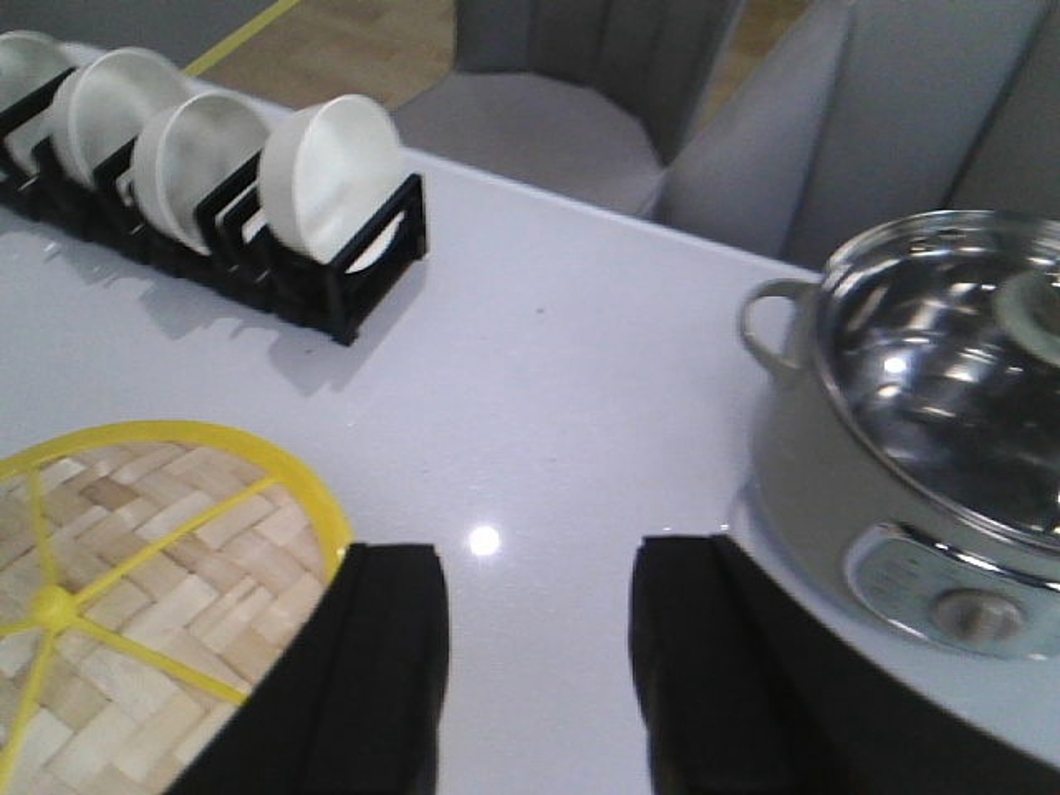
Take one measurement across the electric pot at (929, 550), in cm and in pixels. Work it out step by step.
Physical span ≈ 23.6 cm
Opposite edges: (900, 221), (900, 626)
Span in the image = 626 - 221 = 405 px
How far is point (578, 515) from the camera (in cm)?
53.2
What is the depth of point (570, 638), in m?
0.48
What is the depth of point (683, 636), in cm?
9.1
